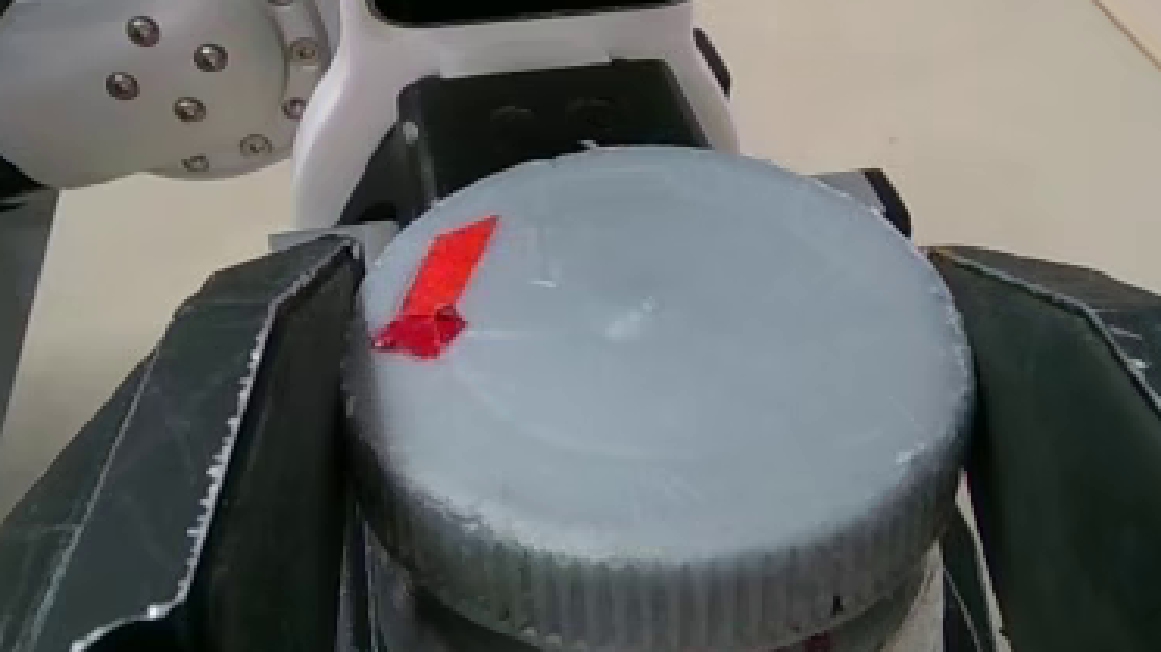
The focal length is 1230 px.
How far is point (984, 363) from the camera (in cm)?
9.2
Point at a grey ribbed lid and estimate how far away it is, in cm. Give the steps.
Pixel: (678, 450)
Endpoints: (351, 403), (969, 403)
Span in pixels = 969 − 351 = 618 px
Real span ≈ 4.4 cm
Distance from the camera = focal length × real span / span in pixels = 1230 × 4.4 / 618 = 8.8 cm
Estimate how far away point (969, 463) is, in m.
0.09
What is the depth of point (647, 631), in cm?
7.8
